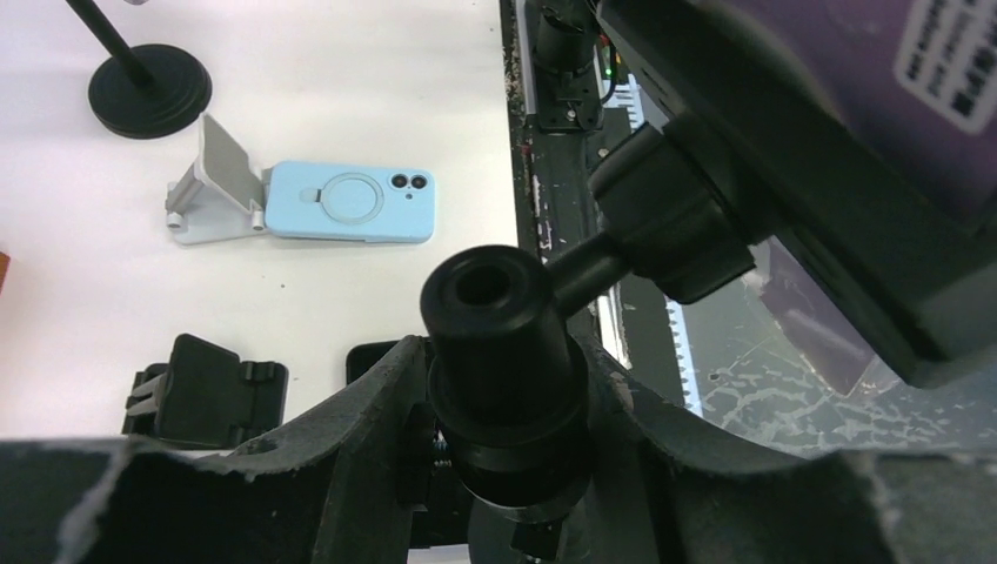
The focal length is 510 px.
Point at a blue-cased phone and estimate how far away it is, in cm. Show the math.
Location: (341, 202)
Edges: (267, 197), (434, 208)
Size in pixels = sqrt((434 - 267)^2 + (208 - 197)^2) = 167 px
Actual size ≈ 15.2 cm
Depth = focal length * actual size / size in pixels = 510 * 15.2 / 167 = 46.4 cm
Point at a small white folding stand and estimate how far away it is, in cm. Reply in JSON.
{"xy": [216, 212], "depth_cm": 46.4}
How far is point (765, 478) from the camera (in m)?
0.043
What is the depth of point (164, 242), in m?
0.463
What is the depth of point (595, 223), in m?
0.501
